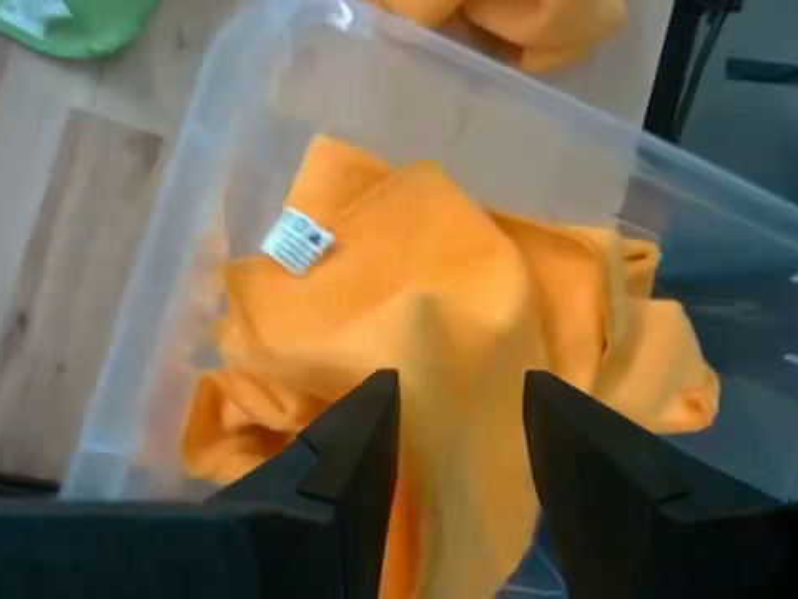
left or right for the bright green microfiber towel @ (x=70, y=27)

left

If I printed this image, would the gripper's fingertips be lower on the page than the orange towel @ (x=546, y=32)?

yes

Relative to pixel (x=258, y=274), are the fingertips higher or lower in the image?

lower

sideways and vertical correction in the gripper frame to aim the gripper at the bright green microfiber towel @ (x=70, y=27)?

left by 17.7 centimetres, then up by 9.3 centimetres

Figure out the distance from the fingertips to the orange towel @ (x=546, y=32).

about 24.0 centimetres

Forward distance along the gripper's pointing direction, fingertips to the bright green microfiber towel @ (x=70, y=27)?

about 18.6 centimetres

